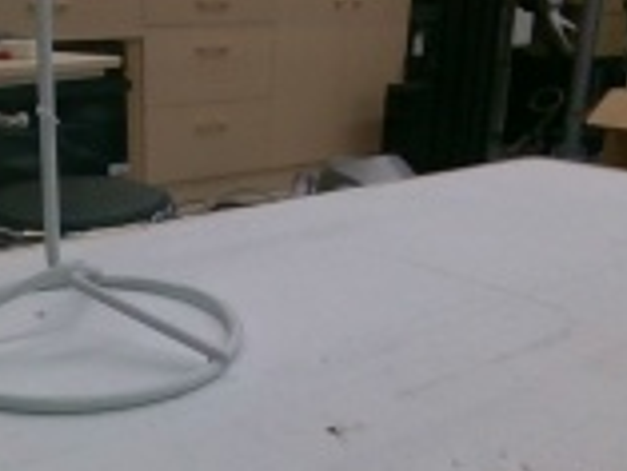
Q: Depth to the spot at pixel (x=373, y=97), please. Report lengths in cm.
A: That's 380.2cm.
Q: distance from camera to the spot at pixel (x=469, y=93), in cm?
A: 164.0cm from the camera.
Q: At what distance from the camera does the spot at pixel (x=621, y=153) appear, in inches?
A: Close to 97.4in.
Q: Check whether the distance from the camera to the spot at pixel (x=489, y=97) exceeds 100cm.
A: Yep
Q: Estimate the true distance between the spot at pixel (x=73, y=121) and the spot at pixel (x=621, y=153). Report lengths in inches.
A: Straight line: 65.9in.
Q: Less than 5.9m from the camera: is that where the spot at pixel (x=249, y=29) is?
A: Yep
